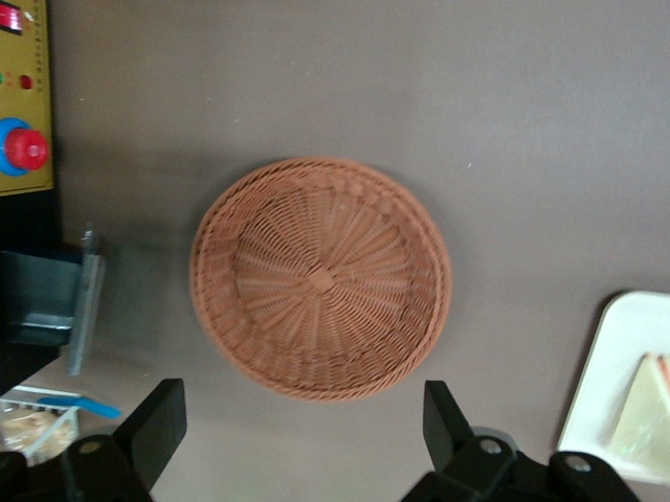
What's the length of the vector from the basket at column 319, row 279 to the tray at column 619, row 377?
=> Approximately 399 mm.
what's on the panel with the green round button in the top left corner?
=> the big round button on that panel is actually red, with a blue ring around it.
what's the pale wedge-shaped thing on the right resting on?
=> a white tray
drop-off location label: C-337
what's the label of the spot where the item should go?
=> C-337
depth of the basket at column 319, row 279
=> The camera is 490 mm from the basket at column 319, row 279.
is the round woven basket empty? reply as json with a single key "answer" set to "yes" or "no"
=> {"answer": "yes"}
